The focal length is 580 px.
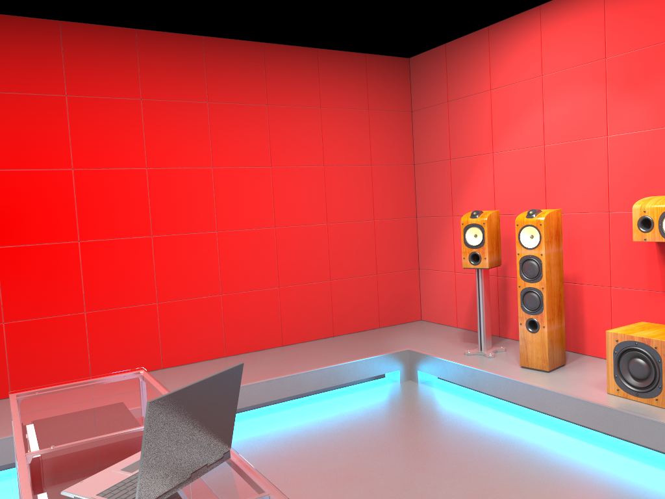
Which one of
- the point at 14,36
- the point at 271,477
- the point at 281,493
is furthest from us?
the point at 14,36

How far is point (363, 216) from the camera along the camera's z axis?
17.1 ft

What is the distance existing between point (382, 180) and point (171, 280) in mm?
2113

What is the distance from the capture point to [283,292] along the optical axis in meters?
4.82

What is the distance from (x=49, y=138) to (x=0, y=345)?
1.41 meters

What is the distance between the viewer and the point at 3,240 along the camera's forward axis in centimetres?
377

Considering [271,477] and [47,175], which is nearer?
[271,477]

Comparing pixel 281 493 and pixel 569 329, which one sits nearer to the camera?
pixel 281 493

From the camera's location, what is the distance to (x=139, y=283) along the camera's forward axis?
13.9ft

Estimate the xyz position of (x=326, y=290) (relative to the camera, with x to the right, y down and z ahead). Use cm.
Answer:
(-5, 36, 504)

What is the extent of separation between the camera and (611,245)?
12.5 ft

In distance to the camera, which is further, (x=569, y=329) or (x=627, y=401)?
(x=569, y=329)

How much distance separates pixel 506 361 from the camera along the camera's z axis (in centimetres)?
401

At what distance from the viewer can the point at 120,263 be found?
4.15m

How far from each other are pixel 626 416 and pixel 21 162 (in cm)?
394

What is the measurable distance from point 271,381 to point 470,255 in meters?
1.67

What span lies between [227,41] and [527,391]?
3.35 metres

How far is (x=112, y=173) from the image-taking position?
410cm

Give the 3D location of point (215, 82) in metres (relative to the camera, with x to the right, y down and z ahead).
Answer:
(-0.91, -1.29, 4.47)

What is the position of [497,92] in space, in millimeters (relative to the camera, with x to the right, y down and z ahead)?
(1303, -1237, 4541)

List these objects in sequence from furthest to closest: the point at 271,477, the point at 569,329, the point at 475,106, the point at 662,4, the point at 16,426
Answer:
the point at 475,106 → the point at 569,329 → the point at 662,4 → the point at 271,477 → the point at 16,426

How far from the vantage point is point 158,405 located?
1297 mm

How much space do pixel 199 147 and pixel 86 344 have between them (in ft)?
5.44
